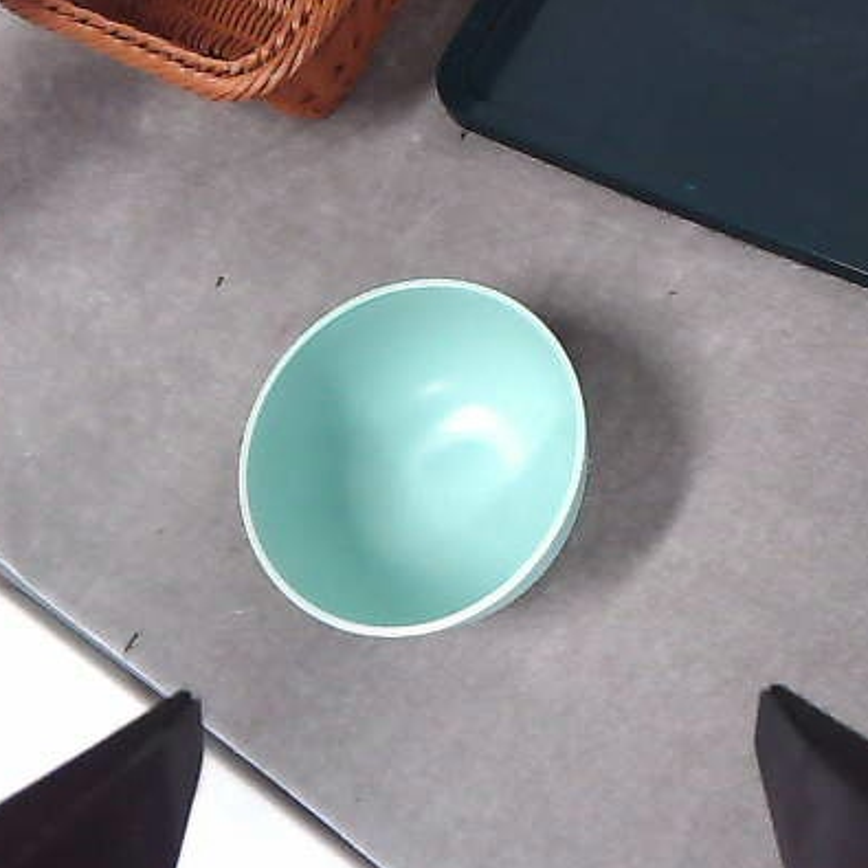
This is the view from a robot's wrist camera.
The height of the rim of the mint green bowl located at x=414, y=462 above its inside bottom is 2 inches.
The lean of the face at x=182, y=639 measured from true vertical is 90°.
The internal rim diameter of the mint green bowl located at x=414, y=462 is 4 inches.
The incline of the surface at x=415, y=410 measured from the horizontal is 39°.
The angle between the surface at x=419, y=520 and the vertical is 86°.
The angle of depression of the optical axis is 61°.
